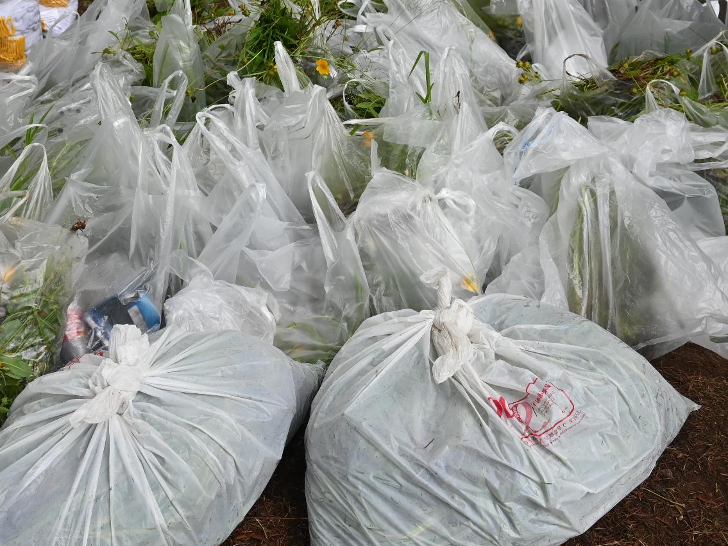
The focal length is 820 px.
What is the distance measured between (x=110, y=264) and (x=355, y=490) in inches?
34.6

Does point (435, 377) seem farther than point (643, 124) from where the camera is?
No

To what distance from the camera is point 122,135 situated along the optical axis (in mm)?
2102

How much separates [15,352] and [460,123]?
1.26 meters

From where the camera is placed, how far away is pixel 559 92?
2719 millimetres

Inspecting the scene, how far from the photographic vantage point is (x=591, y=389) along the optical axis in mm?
1647

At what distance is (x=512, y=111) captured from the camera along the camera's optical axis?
2.62 metres

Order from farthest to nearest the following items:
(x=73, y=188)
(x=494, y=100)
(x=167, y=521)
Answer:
(x=494, y=100), (x=73, y=188), (x=167, y=521)

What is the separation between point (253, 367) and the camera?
5.46ft

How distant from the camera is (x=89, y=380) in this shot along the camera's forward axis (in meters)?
1.55

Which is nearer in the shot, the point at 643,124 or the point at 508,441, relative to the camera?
the point at 508,441

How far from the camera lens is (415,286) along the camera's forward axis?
201 centimetres

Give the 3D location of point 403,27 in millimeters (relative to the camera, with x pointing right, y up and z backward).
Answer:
(133, 830, -2753)

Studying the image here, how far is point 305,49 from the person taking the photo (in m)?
2.68

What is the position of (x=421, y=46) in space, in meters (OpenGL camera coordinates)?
(0.19, 0.76, -2.72)

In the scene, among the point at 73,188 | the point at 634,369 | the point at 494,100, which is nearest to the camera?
the point at 634,369

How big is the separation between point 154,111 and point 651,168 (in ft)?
4.52

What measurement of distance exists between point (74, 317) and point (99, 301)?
2.8 inches

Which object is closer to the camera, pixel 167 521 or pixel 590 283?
pixel 167 521

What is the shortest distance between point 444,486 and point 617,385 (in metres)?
0.41

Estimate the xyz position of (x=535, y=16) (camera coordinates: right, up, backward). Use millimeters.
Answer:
(619, 932, -2985)

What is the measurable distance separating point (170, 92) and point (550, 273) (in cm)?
122

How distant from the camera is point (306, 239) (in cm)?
209
